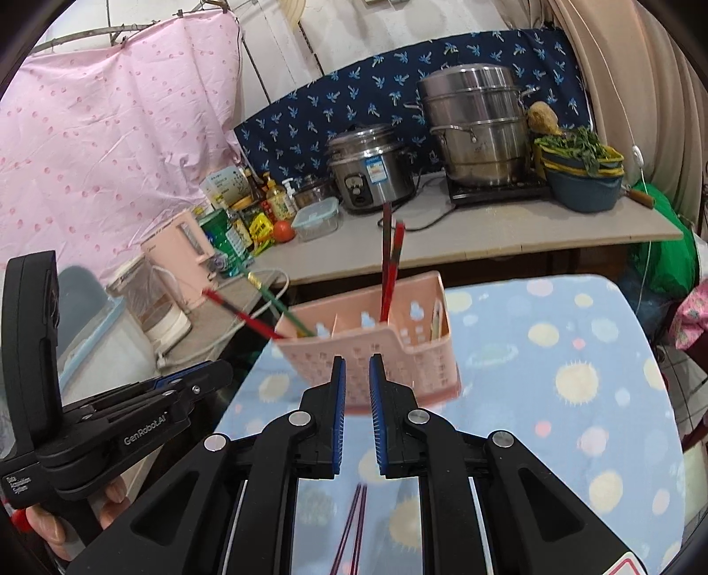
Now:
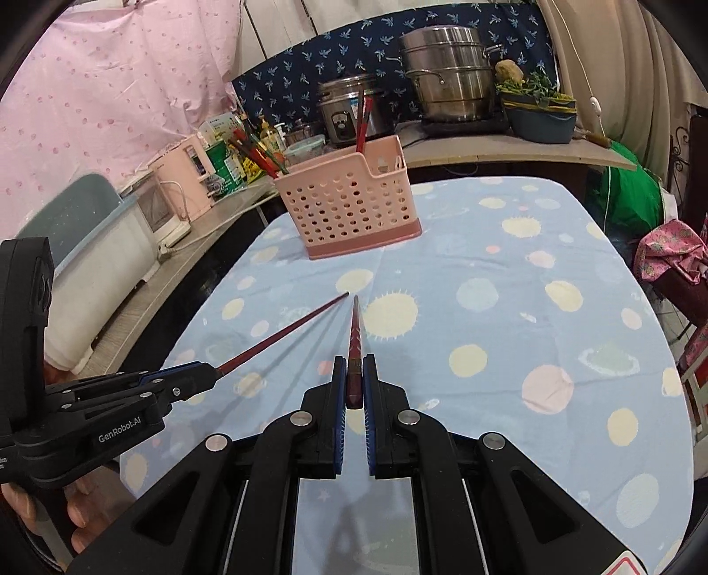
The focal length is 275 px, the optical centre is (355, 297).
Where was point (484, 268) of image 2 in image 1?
hidden
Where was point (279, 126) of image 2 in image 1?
[287, 182]
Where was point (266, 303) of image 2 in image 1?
hidden
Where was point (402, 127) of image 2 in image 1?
[424, 182]
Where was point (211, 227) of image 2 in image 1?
[212, 337]
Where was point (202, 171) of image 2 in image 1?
[200, 252]
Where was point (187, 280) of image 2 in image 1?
hidden
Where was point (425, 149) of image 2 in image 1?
[458, 232]
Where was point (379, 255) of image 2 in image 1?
hidden
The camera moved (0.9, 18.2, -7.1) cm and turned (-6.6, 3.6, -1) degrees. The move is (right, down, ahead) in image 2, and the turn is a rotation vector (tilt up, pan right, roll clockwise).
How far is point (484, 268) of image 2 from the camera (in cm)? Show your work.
Same point in image 1: hidden, so can't triangulate
Estimated depth ≈ 30.1 cm
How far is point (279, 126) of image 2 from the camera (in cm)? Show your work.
Same point in image 1: (287, 182)
Lens distortion: too large to triangulate
Estimated depth ≈ 105.2 cm
